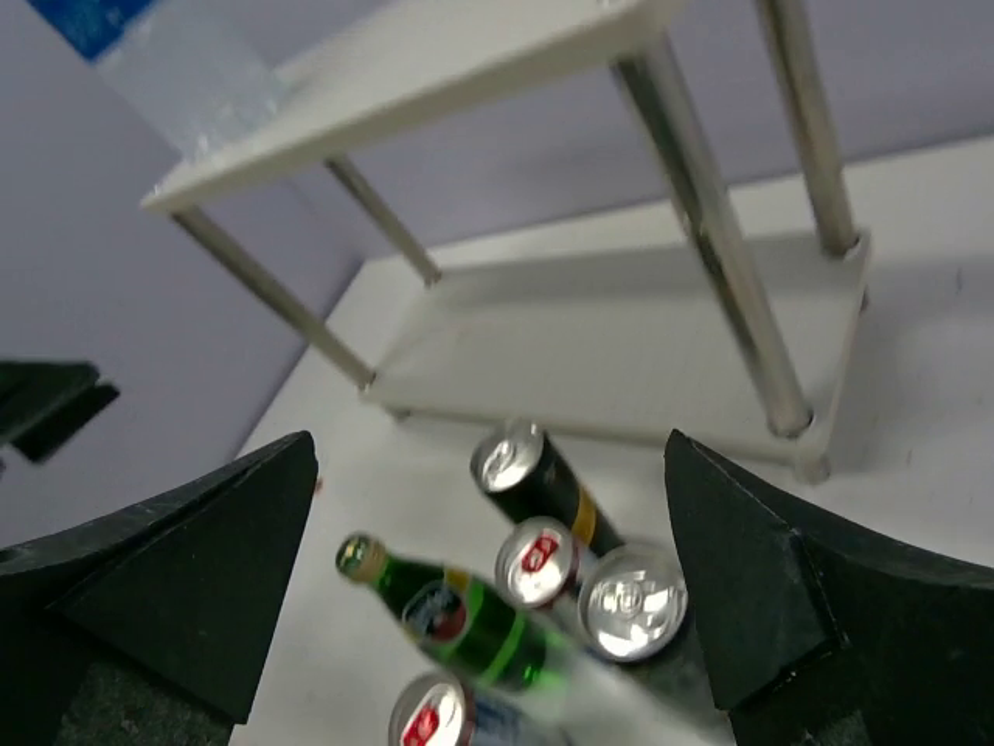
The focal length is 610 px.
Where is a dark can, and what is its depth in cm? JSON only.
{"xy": [519, 470], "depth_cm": 37.7}
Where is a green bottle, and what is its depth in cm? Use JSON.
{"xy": [454, 614], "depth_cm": 38.1}
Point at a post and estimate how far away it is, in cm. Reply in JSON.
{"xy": [649, 78], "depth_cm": 23.1}
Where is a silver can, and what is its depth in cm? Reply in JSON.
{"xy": [440, 711], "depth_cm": 32.2}
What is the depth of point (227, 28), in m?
0.435
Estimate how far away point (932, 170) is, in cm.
53.4
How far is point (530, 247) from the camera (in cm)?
81.4
